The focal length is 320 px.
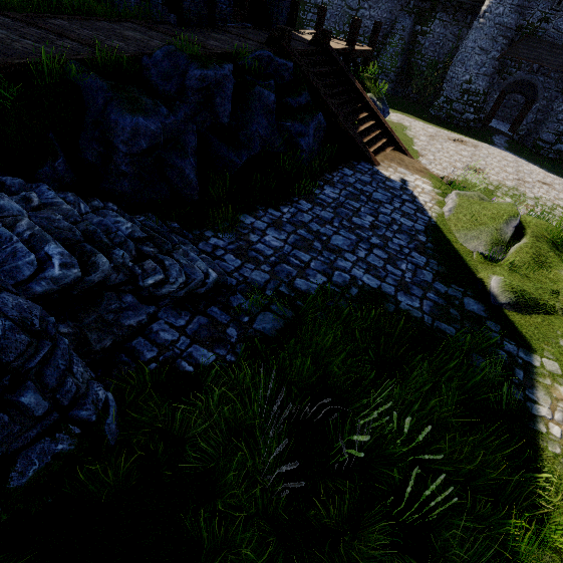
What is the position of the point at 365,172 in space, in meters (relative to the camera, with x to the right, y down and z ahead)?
(2.52, -3.22, 9.62)

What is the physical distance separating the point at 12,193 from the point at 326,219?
5290mm

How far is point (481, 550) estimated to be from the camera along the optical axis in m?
3.00

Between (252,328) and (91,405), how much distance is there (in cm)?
215

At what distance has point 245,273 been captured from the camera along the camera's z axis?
5363 millimetres

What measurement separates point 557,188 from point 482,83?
12461mm

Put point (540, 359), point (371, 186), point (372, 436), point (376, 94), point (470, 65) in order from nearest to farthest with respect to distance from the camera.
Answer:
point (372, 436) → point (540, 359) → point (371, 186) → point (376, 94) → point (470, 65)

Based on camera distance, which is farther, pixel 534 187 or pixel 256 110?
pixel 534 187

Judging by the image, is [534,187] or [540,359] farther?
[534,187]

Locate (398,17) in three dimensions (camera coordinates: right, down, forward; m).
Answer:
(10.44, -23.26, 29.07)

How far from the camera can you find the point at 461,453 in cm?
369

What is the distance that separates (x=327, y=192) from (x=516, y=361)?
17.7ft

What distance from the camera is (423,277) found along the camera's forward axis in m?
6.22

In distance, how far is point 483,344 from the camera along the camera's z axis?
5101 millimetres

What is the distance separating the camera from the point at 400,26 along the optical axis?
2894 cm

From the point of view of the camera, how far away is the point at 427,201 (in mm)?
8898

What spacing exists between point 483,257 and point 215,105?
6.55 meters

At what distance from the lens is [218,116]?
6664mm

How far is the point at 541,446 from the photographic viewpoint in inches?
154

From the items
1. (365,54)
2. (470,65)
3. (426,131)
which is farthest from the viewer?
(470,65)

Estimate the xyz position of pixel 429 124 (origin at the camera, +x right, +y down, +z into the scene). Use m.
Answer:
(11.09, -11.66, 24.25)

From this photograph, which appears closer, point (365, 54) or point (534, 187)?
point (365, 54)

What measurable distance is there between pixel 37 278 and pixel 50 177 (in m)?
2.78
